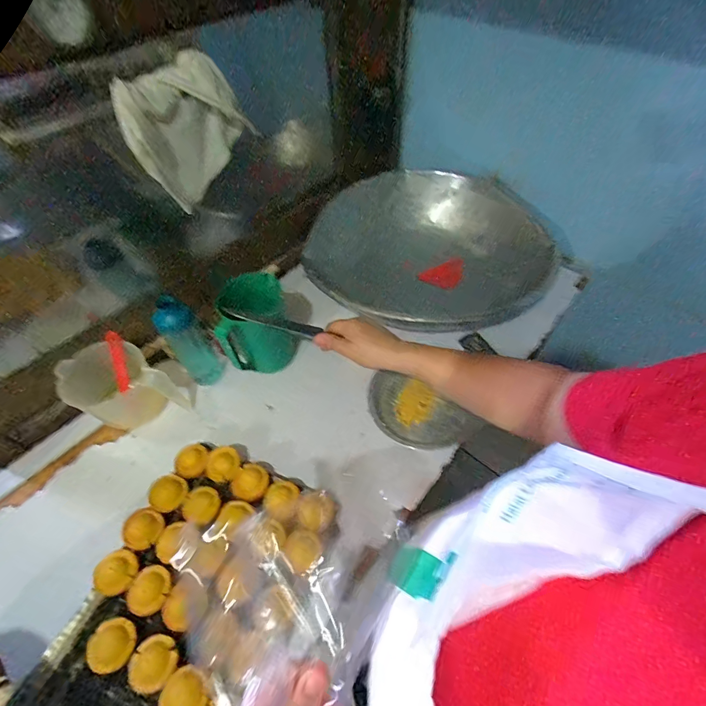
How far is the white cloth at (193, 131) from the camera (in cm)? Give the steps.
Endpoints: (116, 77), (195, 210)
Actual size: about 26.2 cm
Apparent size = sqrt((195 - 116)^2 + (210 - 77)^2) = 155 px
Focal length: about 370 px
Depth = focal length * actual size / apparent size = 370 * 26.2 / 155 = 62.5 cm
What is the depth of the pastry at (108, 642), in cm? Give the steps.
Endpoints: (111, 618), (111, 673)
Actual size: about 8.5 cm
Apparent size = 673 - 618 = 55 px
Depth = focal length * actual size / apparent size = 370 * 8.5 / 55 = 57.2 cm
